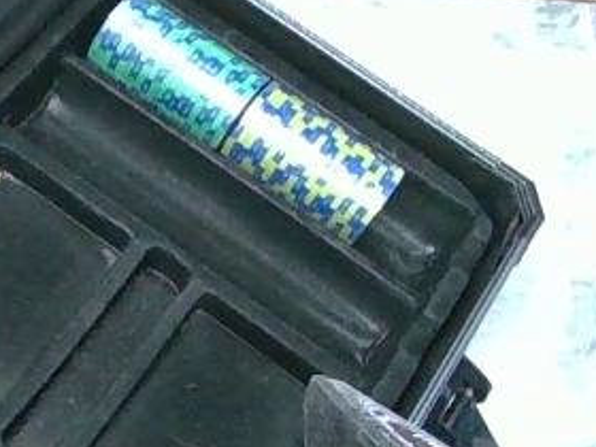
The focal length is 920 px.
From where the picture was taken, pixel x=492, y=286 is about 14.8 inches away.
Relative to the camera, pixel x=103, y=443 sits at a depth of 13.4 inches.
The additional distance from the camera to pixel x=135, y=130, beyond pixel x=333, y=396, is 10.0 inches.
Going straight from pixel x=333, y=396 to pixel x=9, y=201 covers 10.4 inches.
